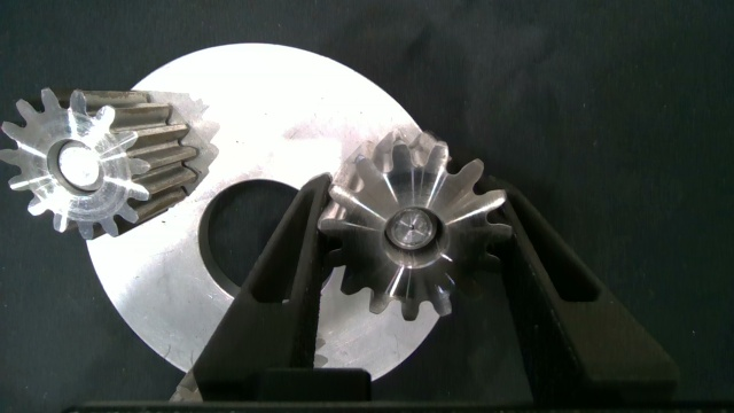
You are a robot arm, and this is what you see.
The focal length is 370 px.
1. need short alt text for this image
Gripper holding a gear above a metal disc
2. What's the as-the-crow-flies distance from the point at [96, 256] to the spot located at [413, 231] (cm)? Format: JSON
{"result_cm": 12.0}
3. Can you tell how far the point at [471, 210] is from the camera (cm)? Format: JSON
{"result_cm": 9.2}
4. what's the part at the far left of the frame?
a metal pinion gear
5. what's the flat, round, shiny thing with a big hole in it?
a metal disc
